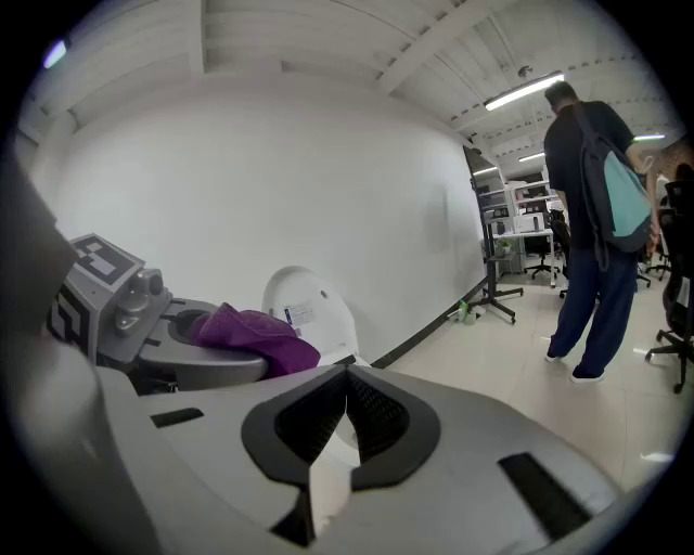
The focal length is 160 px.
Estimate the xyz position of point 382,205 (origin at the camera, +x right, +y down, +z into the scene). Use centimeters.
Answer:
(25.9, -55.6, 119.6)

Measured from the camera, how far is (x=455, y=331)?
1.433 metres

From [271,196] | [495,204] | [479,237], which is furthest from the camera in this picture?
[479,237]

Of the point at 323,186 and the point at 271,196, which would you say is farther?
the point at 323,186

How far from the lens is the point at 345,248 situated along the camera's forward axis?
1.054 meters

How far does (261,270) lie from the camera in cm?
79.5

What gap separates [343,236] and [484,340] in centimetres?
148.2

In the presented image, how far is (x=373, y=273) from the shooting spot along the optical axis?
3.832 feet

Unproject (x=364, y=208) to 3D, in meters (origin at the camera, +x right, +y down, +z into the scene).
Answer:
(0.116, -0.492, 1.122)

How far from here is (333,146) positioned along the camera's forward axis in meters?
0.987

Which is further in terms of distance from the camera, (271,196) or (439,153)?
(439,153)

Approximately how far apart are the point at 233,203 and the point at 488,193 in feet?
6.300

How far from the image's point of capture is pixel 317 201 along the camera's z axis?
945 millimetres

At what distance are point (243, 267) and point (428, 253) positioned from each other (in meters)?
1.506

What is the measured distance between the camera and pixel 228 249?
70.6cm

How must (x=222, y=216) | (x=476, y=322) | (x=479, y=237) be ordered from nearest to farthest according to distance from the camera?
(x=222, y=216) < (x=476, y=322) < (x=479, y=237)

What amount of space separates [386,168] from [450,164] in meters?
1.354

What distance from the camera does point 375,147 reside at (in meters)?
1.165

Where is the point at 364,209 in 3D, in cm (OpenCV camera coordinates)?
(11.6, -48.4, 112.2)

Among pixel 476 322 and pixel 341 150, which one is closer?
pixel 341 150

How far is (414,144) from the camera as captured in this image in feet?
4.653

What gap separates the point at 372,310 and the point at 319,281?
53.1 cm

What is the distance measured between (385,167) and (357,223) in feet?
2.043
